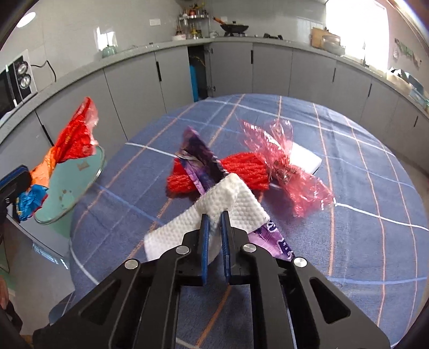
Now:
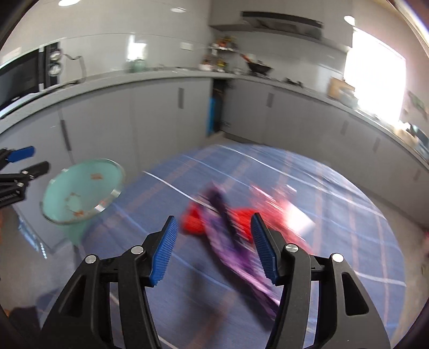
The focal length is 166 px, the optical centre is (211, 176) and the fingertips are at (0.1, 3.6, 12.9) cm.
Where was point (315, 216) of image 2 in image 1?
[323, 156]
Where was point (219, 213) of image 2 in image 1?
[206, 163]
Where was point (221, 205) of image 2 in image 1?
[206, 153]
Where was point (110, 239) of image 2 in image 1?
[93, 222]
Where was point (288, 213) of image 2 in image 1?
[293, 153]
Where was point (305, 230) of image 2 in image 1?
[314, 168]
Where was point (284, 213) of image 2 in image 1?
[288, 154]
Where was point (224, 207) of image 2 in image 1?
[211, 156]
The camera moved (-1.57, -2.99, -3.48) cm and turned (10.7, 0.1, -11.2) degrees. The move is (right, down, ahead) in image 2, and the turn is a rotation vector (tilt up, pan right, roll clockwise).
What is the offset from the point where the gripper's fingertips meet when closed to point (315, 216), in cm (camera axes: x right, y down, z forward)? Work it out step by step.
In image 1: (323, 156)
Lens distortion: too large to triangulate
Depth by eye: about 25.3 cm
Right of the camera: about 18.9 cm
Down from the camera: about 7.4 cm
Offset = (right, down, depth) - fingertips = (18.9, 7.4, 25.3) - (0.1, 3.6, 12.9) = (18.8, 3.8, 12.4) cm
Between the fingers? no
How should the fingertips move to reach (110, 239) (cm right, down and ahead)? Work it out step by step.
In image 1: (93, 222)
Lens distortion: too large to triangulate
Depth by eye: about 17.3 cm
Right of the camera: about -13.1 cm
Down from the camera: about 8.2 cm
Offset = (right, down, depth) - fingertips = (-13.1, 8.2, 17.3) - (0.1, 3.6, 12.9) = (-13.2, 4.6, 4.4) cm
Between the fingers? no
